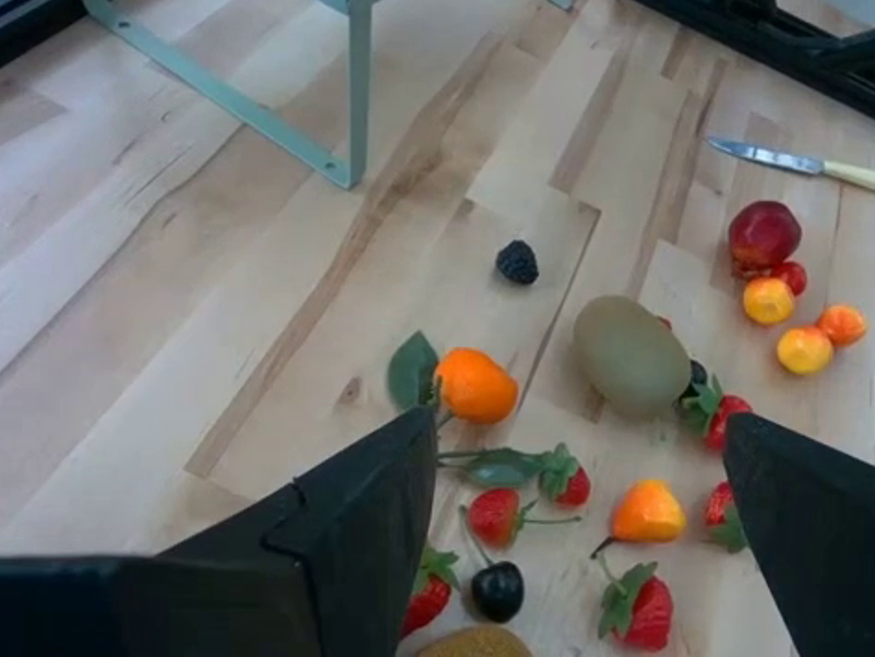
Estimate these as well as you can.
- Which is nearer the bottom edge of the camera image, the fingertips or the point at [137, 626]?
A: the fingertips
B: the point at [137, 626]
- B
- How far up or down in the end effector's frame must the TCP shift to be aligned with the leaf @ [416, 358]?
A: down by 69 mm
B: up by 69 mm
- A
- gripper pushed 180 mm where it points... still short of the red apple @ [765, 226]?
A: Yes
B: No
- A
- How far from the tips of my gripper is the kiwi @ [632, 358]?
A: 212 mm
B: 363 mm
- A
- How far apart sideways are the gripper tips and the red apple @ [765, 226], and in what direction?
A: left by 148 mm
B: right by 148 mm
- B
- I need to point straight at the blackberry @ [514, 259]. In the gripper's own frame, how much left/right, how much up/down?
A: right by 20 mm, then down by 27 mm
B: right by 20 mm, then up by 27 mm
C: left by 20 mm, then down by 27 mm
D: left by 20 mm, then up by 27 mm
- C
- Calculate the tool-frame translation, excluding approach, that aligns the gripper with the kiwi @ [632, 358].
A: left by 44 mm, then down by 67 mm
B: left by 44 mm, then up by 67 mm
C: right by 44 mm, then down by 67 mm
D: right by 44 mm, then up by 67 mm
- C
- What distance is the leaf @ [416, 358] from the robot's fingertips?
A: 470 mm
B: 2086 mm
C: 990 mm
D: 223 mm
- D
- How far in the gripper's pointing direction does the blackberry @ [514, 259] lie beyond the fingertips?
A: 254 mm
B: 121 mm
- A
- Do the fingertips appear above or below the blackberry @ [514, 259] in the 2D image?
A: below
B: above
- A
